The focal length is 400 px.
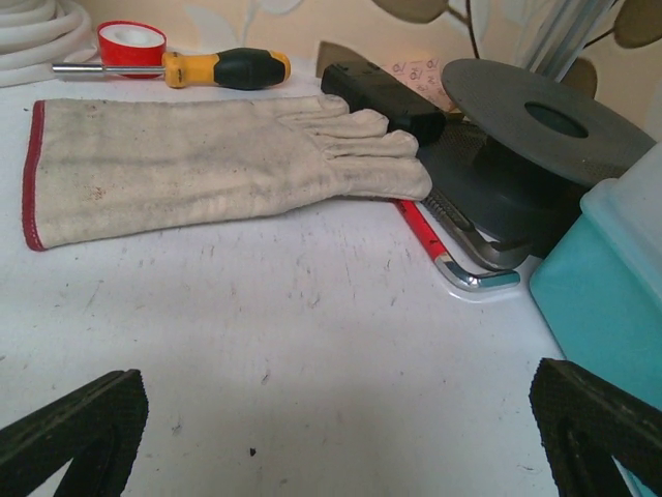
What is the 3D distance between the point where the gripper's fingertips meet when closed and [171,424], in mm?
95

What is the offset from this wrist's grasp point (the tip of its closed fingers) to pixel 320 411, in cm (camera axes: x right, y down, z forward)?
(-0.4, 4.0, 8.2)

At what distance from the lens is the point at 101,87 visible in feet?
0.987

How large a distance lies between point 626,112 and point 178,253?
42.4 centimetres

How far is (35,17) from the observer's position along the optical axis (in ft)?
0.923

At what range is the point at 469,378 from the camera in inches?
8.31

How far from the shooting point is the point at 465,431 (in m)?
0.190

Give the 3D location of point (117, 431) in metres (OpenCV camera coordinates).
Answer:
(-0.045, 0.040, 0.086)

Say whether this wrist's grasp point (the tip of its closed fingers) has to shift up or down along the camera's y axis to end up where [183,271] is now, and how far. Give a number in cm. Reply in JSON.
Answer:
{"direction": "up", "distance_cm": 2.0}

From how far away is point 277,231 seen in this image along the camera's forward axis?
246 mm

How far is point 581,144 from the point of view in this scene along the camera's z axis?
301 millimetres

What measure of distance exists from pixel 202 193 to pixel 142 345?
0.096 metres

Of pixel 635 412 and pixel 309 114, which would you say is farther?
pixel 309 114

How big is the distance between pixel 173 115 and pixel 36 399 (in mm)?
198

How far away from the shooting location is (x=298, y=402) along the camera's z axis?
17.8 cm

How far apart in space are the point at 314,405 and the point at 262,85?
0.933ft

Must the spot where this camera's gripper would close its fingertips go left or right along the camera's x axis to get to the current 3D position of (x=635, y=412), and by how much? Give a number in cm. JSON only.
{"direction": "right", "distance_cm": 5.1}

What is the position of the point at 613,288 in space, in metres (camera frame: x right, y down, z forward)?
(0.147, 0.021, 0.205)

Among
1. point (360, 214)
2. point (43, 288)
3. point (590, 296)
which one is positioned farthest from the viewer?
point (360, 214)

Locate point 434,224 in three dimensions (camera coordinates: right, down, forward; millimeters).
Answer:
(77, -16, 289)

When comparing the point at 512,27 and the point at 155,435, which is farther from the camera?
the point at 512,27

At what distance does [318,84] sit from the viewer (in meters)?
0.405

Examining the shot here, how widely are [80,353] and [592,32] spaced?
1.637ft

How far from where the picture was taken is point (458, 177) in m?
0.324

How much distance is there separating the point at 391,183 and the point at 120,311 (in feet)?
0.585

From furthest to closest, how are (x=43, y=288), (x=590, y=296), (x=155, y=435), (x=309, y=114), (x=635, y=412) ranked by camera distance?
(x=309, y=114) → (x=590, y=296) → (x=43, y=288) → (x=155, y=435) → (x=635, y=412)
